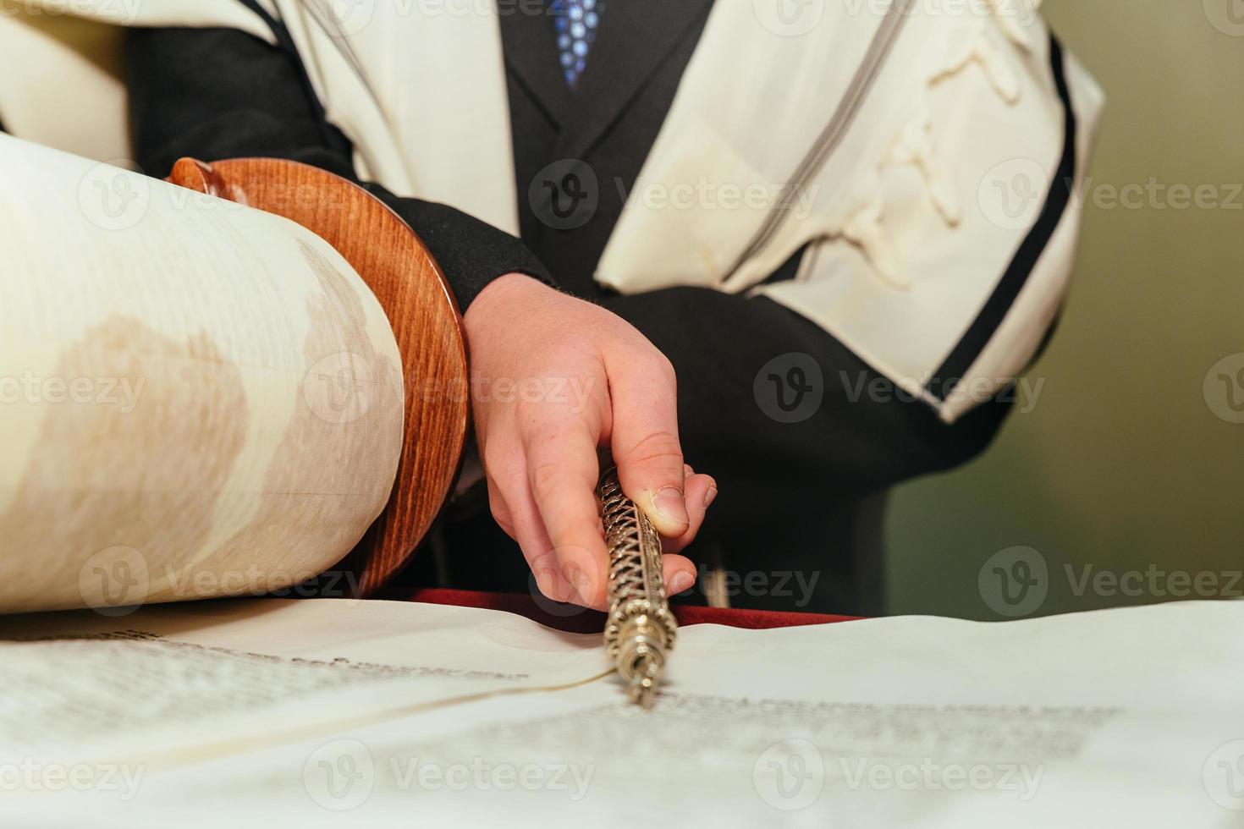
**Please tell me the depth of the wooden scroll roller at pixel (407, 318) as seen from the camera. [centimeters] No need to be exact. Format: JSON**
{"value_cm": 61}

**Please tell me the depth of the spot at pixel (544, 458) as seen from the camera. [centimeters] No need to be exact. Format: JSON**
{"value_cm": 54}

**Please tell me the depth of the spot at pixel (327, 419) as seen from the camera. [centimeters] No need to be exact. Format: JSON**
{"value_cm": 52}

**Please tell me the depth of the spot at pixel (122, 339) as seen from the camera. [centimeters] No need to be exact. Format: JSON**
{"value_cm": 44}

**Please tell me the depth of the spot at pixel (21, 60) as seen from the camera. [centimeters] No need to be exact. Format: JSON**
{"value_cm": 84}

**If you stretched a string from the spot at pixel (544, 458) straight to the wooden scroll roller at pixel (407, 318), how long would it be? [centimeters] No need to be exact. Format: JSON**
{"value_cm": 13}

